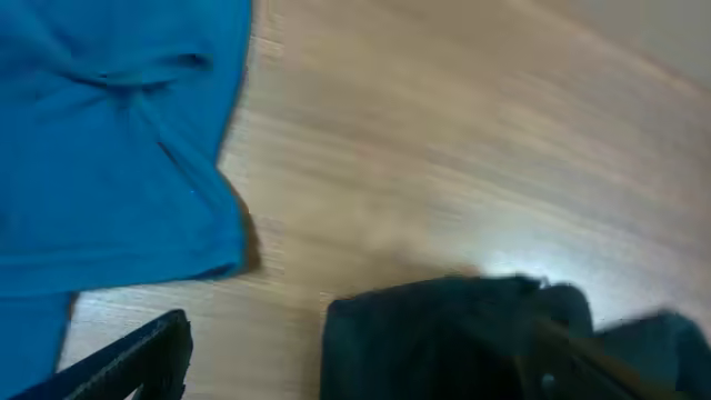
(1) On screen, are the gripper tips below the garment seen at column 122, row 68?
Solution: Yes.
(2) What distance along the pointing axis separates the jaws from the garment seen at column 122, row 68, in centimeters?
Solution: Moving straight along its axis, the tool tip reaches the level of the garment seen at column 122, row 68 after 18.2 centimeters.
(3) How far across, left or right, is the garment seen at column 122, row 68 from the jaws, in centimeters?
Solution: Lining my fingers up with the garment seen at column 122, row 68 takes a sideways move of 15.6 centimeters left.
